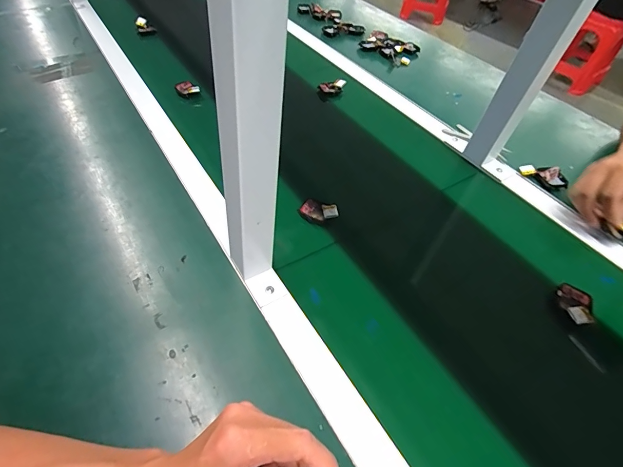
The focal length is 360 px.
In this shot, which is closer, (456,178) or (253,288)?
(253,288)

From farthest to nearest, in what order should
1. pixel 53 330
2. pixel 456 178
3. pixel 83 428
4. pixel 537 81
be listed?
pixel 456 178, pixel 537 81, pixel 53 330, pixel 83 428

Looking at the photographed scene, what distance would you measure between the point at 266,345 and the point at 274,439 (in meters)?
0.15

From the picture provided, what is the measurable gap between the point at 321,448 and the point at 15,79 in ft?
2.74

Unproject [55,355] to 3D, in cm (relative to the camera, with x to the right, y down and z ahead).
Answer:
(-26.3, 12.5, 35.4)

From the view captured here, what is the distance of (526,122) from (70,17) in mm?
1055

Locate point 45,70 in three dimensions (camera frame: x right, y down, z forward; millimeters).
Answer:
(-536, -328, 666)

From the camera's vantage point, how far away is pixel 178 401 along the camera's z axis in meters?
0.35

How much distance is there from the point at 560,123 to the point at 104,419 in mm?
885

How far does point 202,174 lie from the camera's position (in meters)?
1.40

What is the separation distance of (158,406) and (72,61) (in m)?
0.72

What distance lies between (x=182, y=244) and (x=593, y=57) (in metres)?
2.68

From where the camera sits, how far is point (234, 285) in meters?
0.43

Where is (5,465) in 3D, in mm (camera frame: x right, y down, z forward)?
(-226, 171, 255)

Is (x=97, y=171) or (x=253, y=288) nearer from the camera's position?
(x=253, y=288)

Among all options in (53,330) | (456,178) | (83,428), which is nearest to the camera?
(83,428)

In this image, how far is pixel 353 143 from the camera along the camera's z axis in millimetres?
764

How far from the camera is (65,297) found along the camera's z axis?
392 millimetres

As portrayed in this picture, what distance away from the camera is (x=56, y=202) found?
1.544ft

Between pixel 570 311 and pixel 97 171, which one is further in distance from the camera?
pixel 97 171

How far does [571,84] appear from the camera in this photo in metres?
2.31

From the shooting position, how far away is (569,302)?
468mm

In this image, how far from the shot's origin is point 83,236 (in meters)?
0.44
